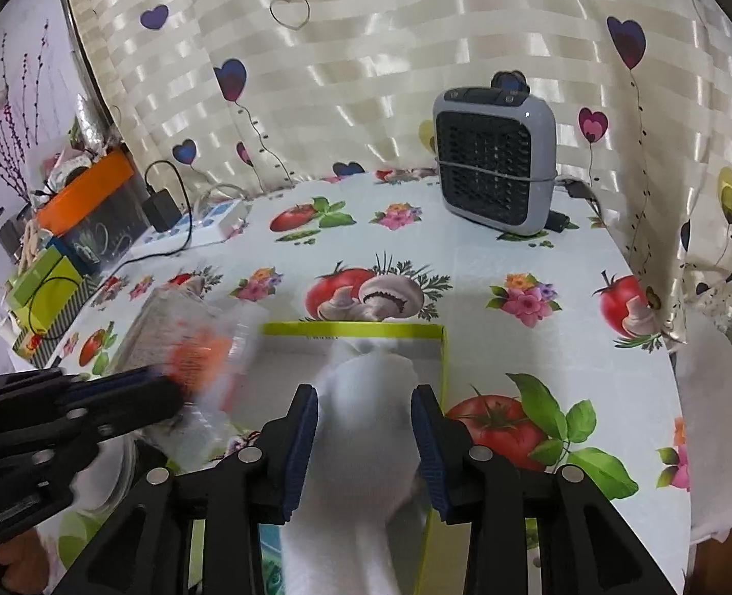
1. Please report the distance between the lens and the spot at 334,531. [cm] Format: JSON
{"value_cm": 10}
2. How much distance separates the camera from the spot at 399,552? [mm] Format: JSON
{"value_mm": 118}
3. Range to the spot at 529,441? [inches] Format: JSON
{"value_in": 6}
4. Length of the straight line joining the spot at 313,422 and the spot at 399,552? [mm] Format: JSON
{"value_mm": 90}
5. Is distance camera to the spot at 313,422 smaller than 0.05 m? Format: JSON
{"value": false}
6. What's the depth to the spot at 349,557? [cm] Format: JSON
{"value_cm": 9}
